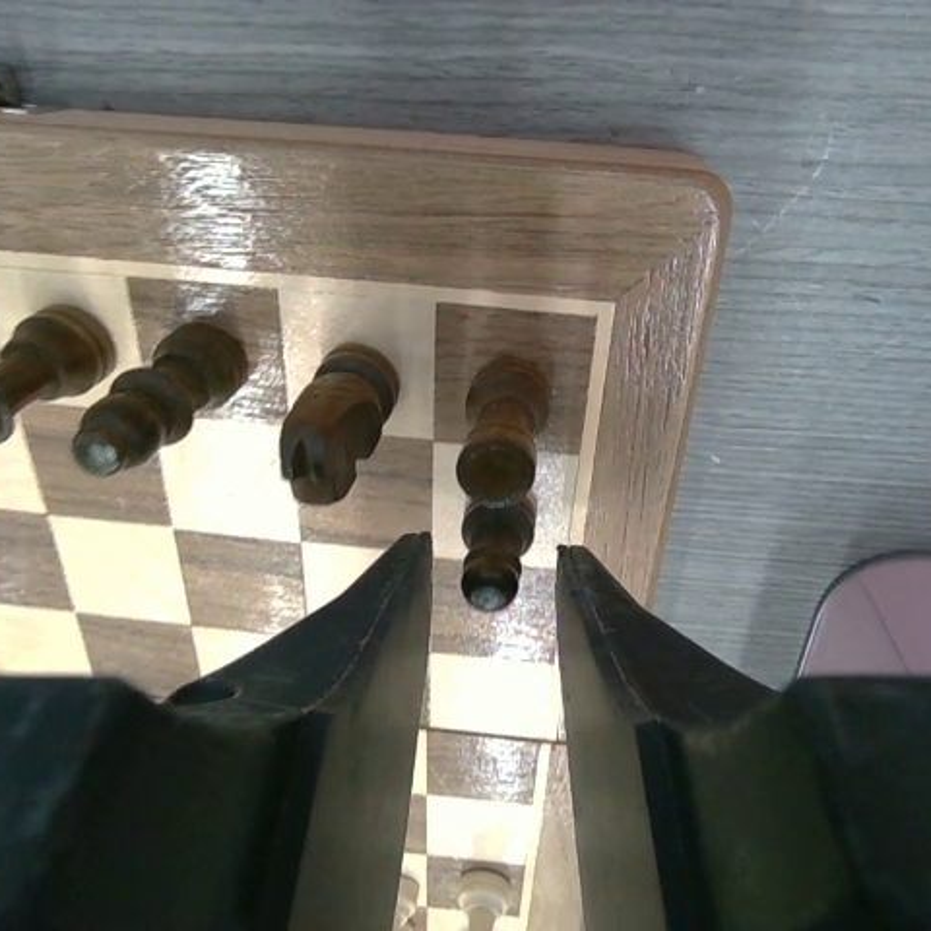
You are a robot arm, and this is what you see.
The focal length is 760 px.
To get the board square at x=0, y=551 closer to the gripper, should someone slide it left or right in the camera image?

right

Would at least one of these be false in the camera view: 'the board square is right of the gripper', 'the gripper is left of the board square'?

yes

